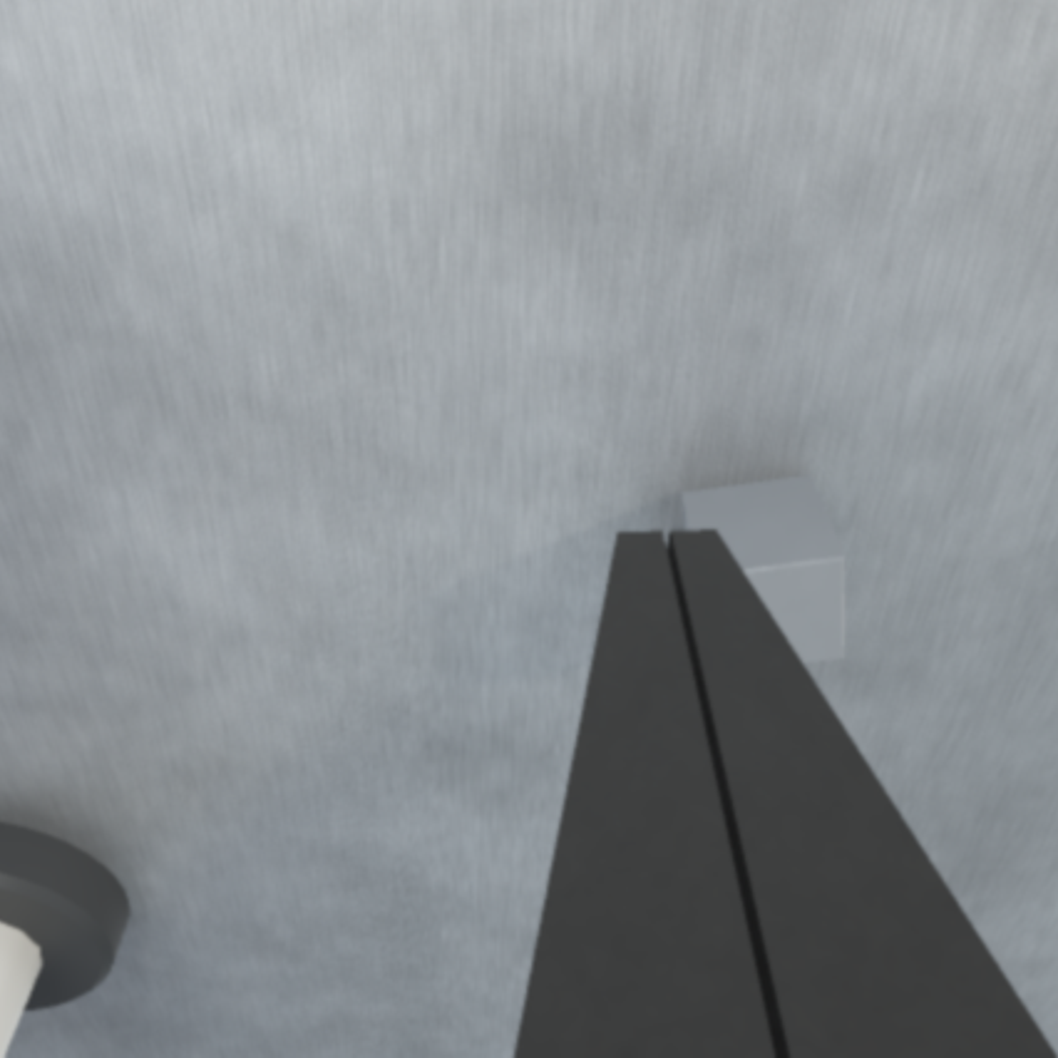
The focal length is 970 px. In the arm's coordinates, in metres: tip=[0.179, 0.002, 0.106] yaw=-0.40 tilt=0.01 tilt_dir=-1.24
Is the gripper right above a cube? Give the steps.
Cube: pixel (783, 555)
Where the gripper would land: (588, 148)
Gap right in the image ≈ 0.043 m
Gap up in the image ≈ -0.086 m
Image right, in the arm's axes = (cos(yaw), sin(yaw)) = (cos(-0.40), sin(-0.40)) = (0.921, -0.389)
Image up, in the arm's axes = (-sin(yaw), cos(yaw)) = (0.389, 0.921)
Move = gap right × image right + gap up × image up = 0.043 × (0.921, -0.389) + (-0.086) × (0.389, 0.921) = (0.006, -0.096) m
Target = tip + move = (0.179, 0.002) + (0.006, -0.096) = (0.185, -0.094) m
Distance to move = √(0.006² + (-0.096)²) = 0.096 m
Lined up (within 0.02 m)? 0.096 ≥ 0.02, so no
